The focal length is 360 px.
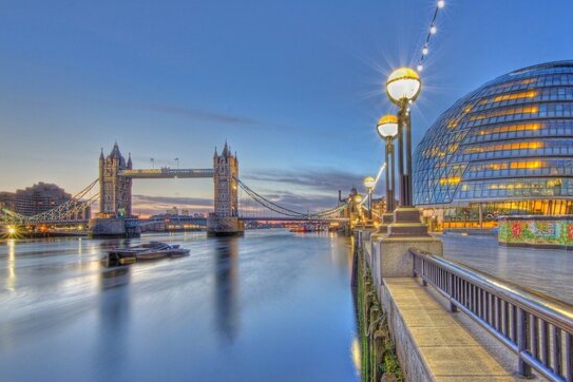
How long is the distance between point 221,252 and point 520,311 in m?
53.0

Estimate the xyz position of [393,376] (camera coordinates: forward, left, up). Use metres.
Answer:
(4.08, -1.22, -2.11)

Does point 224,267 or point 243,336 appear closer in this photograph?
point 243,336

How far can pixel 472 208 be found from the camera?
71.0 metres

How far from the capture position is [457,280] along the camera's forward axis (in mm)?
4314

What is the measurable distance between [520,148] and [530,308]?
74524mm

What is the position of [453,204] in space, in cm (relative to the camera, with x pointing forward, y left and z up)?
(7136, -3332, -265)

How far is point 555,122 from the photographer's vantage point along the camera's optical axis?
63548 mm

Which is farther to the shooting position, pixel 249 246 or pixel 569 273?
pixel 249 246

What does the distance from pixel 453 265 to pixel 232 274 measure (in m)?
27.7

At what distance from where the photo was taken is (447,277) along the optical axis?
4.70 m

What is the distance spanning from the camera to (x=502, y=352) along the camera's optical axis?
3209 mm

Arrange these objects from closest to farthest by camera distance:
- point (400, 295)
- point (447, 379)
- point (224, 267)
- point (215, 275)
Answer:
point (447, 379) < point (400, 295) < point (215, 275) < point (224, 267)

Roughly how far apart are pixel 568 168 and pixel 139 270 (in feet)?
233

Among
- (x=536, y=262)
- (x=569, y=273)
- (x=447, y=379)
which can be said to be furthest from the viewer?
(x=536, y=262)

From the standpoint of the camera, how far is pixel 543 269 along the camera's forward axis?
9443 millimetres

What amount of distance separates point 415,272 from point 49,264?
142 feet

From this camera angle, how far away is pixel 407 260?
7212 mm

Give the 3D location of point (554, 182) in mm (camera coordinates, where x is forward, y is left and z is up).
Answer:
(63062, -47715, 1583)

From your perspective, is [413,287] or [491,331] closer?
[491,331]

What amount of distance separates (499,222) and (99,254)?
48591 millimetres

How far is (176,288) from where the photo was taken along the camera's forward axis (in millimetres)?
23016

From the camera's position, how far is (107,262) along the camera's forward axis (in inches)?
1533
